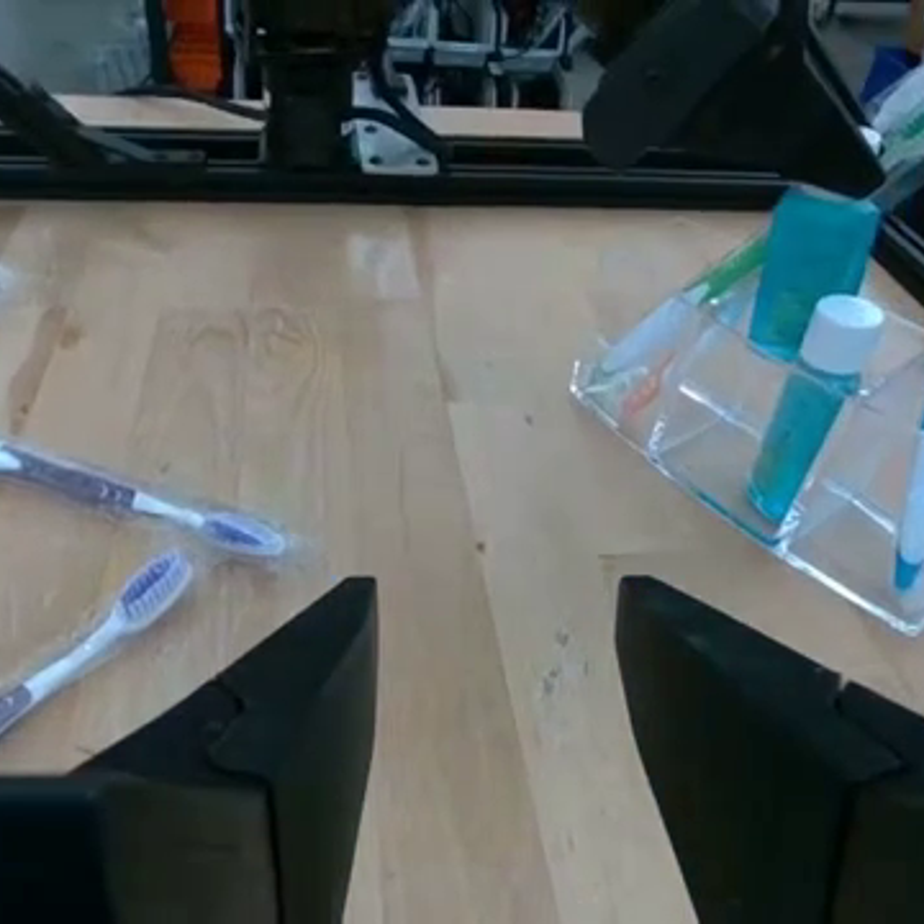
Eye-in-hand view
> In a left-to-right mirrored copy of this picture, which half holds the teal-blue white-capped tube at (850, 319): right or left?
Left.
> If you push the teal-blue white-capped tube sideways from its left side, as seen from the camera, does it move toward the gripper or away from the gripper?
Away from the gripper.
